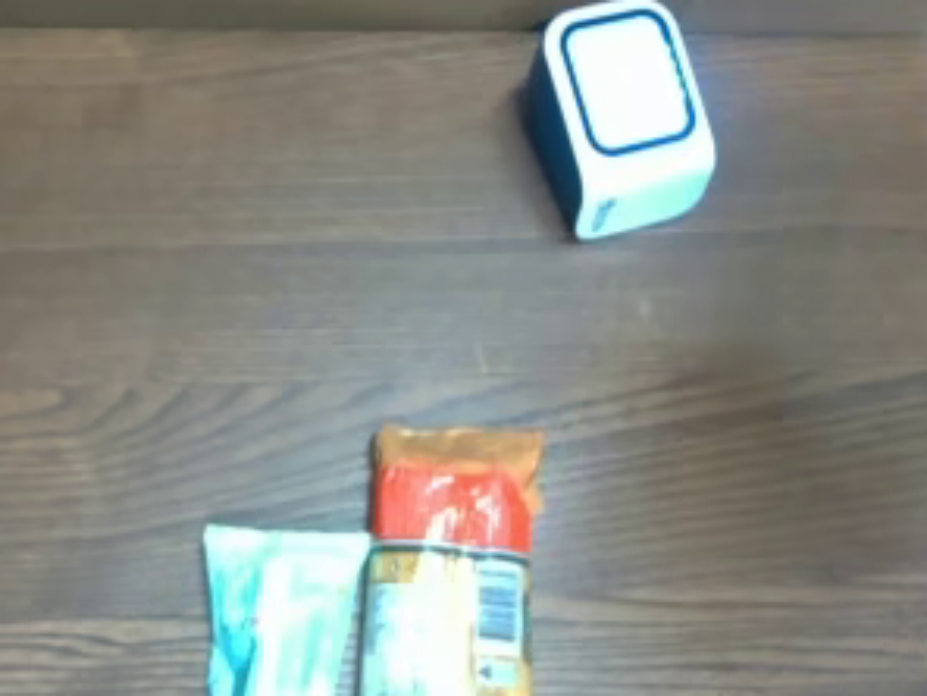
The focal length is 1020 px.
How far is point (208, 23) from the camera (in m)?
0.69
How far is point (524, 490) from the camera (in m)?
0.55
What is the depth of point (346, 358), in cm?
59.4
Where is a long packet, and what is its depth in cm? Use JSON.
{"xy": [449, 647], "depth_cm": 50.0}
